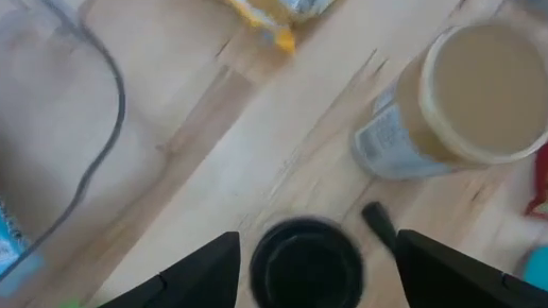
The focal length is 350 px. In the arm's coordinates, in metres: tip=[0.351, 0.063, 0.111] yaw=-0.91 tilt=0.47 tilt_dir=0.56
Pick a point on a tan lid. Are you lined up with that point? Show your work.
Tan lid: pixel (481, 93)
Where the gripper would land: (316, 244)
Offset right in the picture ~ 0.064 m
Offset up in the picture ~ 0.058 m
Picture right, in the arm's axes = (cos(yaw), sin(yaw)) = (cos(-0.91), sin(-0.91)) = (0.614, -0.790)
Picture up, in the arm's axes = (-sin(yaw), cos(yaw)) = (0.790, 0.614)
Move = offset right * picture right + offset up * picture up = 0.064 * (0.614, -0.790) + 0.058 * (0.790, 0.614) = (0.085, -0.015) m
Target = tip + move = (0.351, 0.063) + (0.085, -0.015) = (0.436, 0.048) m
Distance to move = sqrt(0.085**2 + (-0.015)**2) = 0.086 m
Lined up (within 0.02 m)? 0.086 >= 0.02, so no
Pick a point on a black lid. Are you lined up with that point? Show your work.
Black lid: pixel (306, 274)
Where the gripper would land: (316, 244)
Offset right in the picture ~ -0.004 m
Offset up in the picture ~ -0.011 m
Picture right, in the arm's axes = (cos(yaw), sin(yaw)) = (cos(-0.91), sin(-0.91)) = (0.614, -0.790)
Picture up, in the arm's axes = (-sin(yaw), cos(yaw)) = (0.790, 0.614)
Move = offset right * picture right + offset up * picture up = -0.004 * (0.614, -0.790) + (-0.011) * (0.790, 0.614) = (-0.011, -0.004) m
Target = tip + move = (0.351, 0.063) + (-0.011, -0.004) = (0.340, 0.059) m
Distance to move = sqrt((-0.011)**2 + (-0.004)**2) = 0.012 m
Lined up (within 0.02 m)? 0.012 < 0.02, so yes
